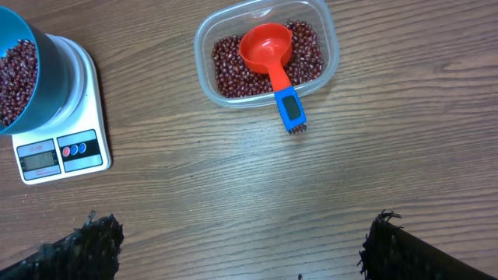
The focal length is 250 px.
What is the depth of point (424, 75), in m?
0.321
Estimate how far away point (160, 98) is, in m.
0.381
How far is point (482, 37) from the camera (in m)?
0.313
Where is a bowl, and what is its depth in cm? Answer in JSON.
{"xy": [237, 19], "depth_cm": 30.2}
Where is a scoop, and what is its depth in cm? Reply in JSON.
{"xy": [265, 47], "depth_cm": 33.0}
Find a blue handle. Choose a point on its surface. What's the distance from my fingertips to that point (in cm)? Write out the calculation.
Where the fingertips would meet: at (246, 231), depth ≈ 9.5 cm
Blue handle: at (289, 105), depth ≈ 26.0 cm
Forward = object depth - fingertip depth = 26.0 - 9.5 = 16.5 cm
Right of the fingertips ≈ 4.4 cm
Down from the fingertips ≈ -6.9 cm
Straight-line distance = sqrt(forward^2 + right^2 + down^2) = sqrt(16.5^2 + 4.4^2 + (-6.9)^2) = 18.4 cm
